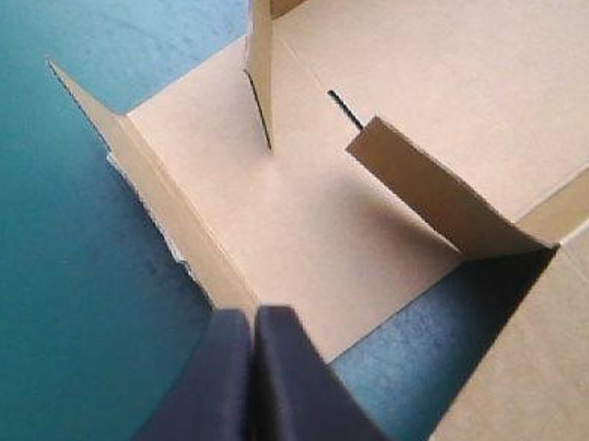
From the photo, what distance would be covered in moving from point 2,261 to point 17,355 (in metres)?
0.045

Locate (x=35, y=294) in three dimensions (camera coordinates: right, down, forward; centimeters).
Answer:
(-12.1, 3.5, 34.4)

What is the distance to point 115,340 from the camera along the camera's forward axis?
341mm

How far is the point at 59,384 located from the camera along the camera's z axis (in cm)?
33.5

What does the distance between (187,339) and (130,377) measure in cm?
3.0

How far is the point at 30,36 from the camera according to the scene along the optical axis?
375 mm

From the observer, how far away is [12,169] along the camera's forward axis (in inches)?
14.10

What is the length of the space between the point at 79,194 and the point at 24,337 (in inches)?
2.79

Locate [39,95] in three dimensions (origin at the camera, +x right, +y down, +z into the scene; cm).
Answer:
(-12.9, -6.3, 36.8)

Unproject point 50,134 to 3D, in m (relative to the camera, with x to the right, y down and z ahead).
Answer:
(-0.122, -0.043, 0.363)

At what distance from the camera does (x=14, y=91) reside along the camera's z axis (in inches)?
14.48

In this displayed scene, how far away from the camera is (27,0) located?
0.380m

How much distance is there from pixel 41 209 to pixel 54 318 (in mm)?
53

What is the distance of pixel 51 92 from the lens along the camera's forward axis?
36.9 cm

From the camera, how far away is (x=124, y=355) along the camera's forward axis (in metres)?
0.339

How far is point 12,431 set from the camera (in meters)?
0.330
